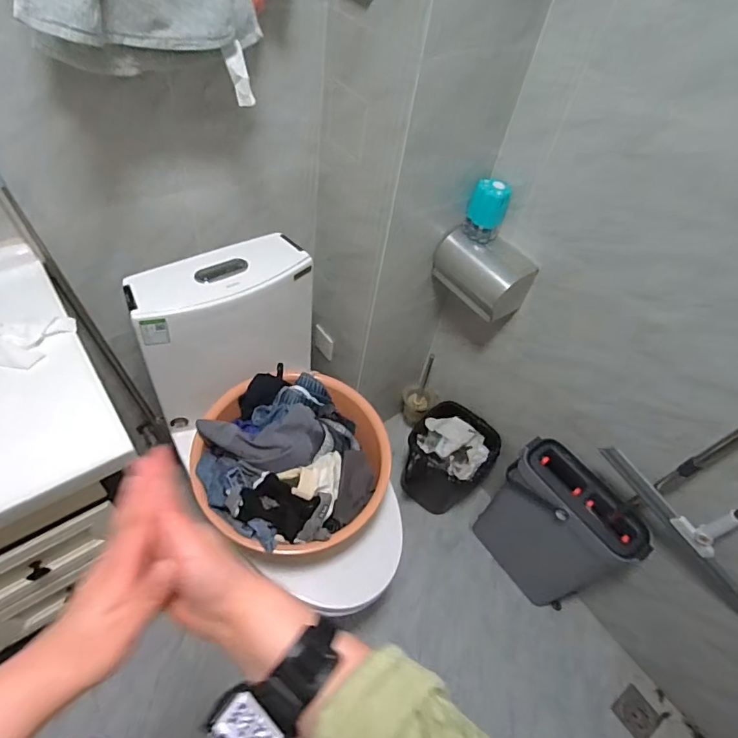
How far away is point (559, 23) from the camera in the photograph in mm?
840

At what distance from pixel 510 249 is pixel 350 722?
3.316 ft

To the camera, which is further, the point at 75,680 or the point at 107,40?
the point at 107,40

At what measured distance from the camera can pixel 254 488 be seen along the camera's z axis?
859mm

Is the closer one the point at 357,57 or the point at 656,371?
the point at 357,57

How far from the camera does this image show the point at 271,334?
111.2 cm

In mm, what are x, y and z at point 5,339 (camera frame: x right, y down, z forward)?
(-551, -45, 718)

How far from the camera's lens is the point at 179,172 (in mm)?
938

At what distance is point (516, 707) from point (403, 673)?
115.3 cm

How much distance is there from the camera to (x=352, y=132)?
96.0cm

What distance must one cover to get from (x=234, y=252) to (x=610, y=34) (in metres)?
0.776

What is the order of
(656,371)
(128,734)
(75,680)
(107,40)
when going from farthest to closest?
(128,734)
(656,371)
(107,40)
(75,680)

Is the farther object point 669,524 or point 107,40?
point 669,524

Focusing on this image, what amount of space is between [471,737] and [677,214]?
85.9cm

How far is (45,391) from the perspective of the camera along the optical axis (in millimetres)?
733

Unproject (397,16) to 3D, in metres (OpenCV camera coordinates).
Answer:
(0.046, -0.562, 0.756)

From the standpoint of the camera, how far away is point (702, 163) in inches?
30.22

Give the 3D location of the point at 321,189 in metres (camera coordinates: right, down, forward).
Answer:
(-0.116, -0.438, 1.156)

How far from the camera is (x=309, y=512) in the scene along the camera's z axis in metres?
0.864

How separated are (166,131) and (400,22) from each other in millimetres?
455

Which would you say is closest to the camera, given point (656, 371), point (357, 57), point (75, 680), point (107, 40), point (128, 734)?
point (75, 680)

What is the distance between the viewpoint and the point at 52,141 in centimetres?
77.0

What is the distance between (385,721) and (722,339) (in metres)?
0.844
